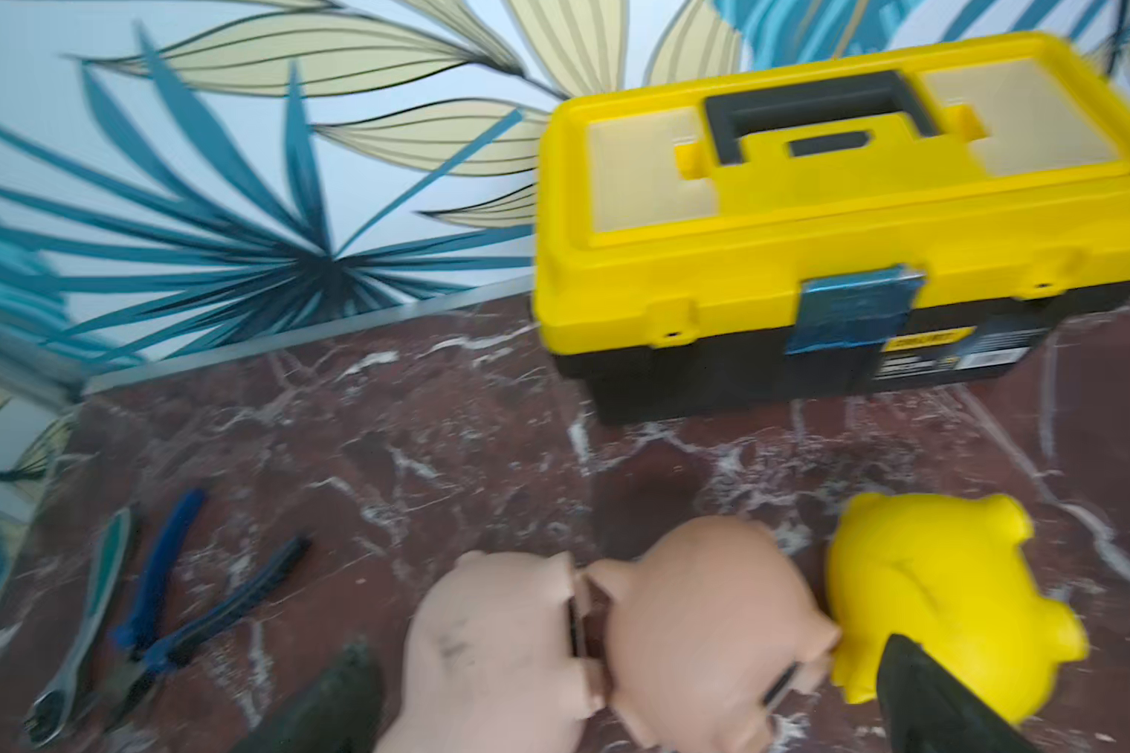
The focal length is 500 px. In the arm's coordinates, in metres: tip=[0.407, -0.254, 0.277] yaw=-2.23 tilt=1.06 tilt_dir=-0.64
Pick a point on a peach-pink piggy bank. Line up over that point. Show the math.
Peach-pink piggy bank: at (720, 634)
Where the gripper would land: (642, 702)
Gap right in the picture ≈ 0.038 m
Gap up in the picture ≈ 0.024 m
Picture right, in the arm's axes = (cos(yaw), sin(yaw)) = (cos(-2.23), sin(-2.23)) = (-0.612, -0.790)
Picture up, in the arm's axes = (-sin(yaw), cos(yaw)) = (0.790, -0.612)
Move = gap right × picture right + gap up × picture up = 0.038 × (-0.612, -0.790) + 0.024 × (0.790, -0.612) = (-0.004, -0.045) m
Target = tip + move = (0.407, -0.254) + (-0.004, -0.045) = (0.403, -0.299) m
Distance to move = √((-0.004)² + (-0.045)²) = 0.045 m
Already lined up (within 0.02 m)? 0.045 ≥ 0.02, so no
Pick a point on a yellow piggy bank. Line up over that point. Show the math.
Yellow piggy bank: at (928, 575)
Where the gripper would land: (642, 702)
Gap right in the picture ≈ 0.144 m
Gap up in the picture ≈ 0.049 m
Picture right, in the arm's axes = (cos(yaw), sin(yaw)) = (cos(-2.23), sin(-2.23)) = (-0.612, -0.790)
Picture up, in the arm's axes = (-sin(yaw), cos(yaw)) = (0.790, -0.612)
Move = gap right × picture right + gap up × picture up = 0.144 × (-0.612, -0.790) + 0.049 × (0.790, -0.612) = (-0.049, -0.144) m
Target = tip + move = (0.407, -0.254) + (-0.049, -0.144) = (0.358, -0.398) m
Distance to move = √((-0.049)² + (-0.144)²) = 0.152 m
Already lined up (within 0.02 m)? 0.152 ≥ 0.02, so no
